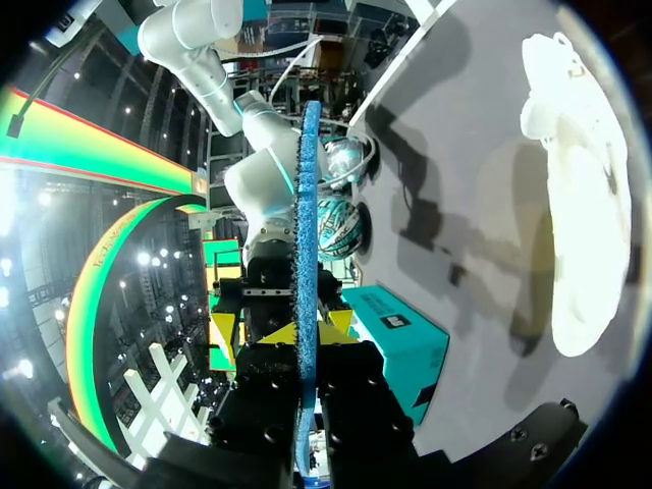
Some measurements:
What is the depth value of the thin blue strip @ (307, 234)? (in meters) Reply in plain English. The thin blue strip @ (307, 234) appears at a camera distance of 0.07 meters.
Could you check which is nearer to the camera, pixel (328, 110) or pixel (246, 71)? Reply in plain English. In this photo, of pixel (328, 110) and pixel (246, 71), the one closer to the camera is pixel (246, 71).
Who is nearer to the camera, pixel (181, 213) or pixel (170, 359)? Reply in plain English. For pixel (181, 213) versus pixel (170, 359), closer to the camera is pixel (170, 359).
dist pixel (478, 259) to the thin blue strip @ (307, 234)? (in meters) Reply in plain English. From pixel (478, 259) to the thin blue strip @ (307, 234) it is 0.32 meters.
Which has the larger distance to the camera, pixel (146, 321) or pixel (199, 227)? Reply in plain English. Of the pair pixel (146, 321) and pixel (199, 227), the one farther out is pixel (199, 227).
Quick sanity check: pixel (478, 259) more than 0.62 meters out from the camera? Reply YES or NO. NO
